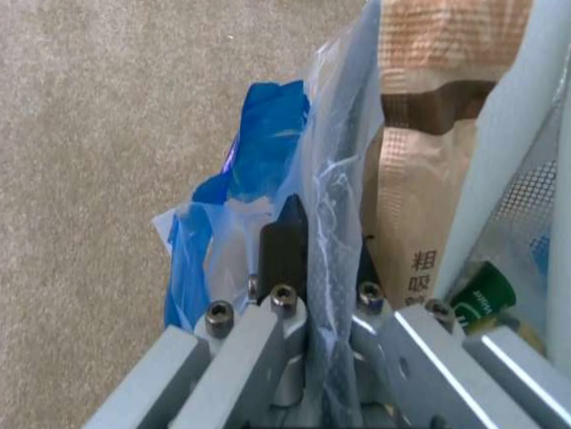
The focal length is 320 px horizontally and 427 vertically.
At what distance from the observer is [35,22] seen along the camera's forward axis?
16.83 inches

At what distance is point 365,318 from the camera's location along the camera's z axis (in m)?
0.100

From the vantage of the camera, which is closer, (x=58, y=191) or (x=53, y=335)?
(x=53, y=335)

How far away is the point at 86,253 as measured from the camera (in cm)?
34.5

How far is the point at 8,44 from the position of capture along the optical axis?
0.406 m

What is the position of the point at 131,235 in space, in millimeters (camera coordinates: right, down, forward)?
(-178, 19, 364)

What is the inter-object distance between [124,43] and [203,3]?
0.139 m

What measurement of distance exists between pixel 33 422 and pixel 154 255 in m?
0.158

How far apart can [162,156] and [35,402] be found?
0.775ft

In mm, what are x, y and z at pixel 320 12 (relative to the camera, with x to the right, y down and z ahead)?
(64, -276, 588)

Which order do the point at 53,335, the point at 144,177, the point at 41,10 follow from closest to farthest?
the point at 53,335 < the point at 144,177 < the point at 41,10

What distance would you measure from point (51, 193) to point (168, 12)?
271mm

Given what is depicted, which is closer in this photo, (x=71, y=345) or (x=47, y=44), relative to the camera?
(x=71, y=345)

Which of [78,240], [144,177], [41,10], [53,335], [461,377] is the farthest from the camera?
[41,10]

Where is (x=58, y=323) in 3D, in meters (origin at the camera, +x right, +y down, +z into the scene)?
(-0.231, 0.083, 0.316)

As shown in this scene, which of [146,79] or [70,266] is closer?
[70,266]

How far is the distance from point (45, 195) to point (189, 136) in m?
0.173

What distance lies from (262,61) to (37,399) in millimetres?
428

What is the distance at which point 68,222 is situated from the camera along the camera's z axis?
35.0cm

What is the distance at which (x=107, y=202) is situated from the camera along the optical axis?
1.212 ft

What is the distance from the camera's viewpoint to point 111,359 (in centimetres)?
31.8

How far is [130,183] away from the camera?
1.263 ft

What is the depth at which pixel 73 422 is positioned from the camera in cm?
29.3
